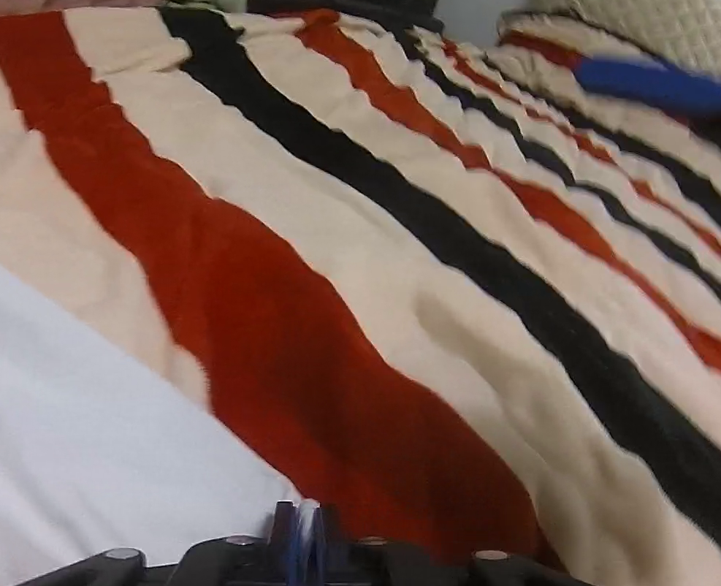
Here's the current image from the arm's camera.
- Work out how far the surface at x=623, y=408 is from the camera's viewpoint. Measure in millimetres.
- 281mm
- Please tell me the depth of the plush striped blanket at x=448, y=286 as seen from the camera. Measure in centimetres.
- 31.5cm
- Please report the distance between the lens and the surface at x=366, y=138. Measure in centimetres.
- 50.7cm
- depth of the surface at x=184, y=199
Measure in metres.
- 0.305m
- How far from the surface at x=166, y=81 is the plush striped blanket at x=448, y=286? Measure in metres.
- 0.361m
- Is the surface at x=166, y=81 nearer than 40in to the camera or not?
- Yes
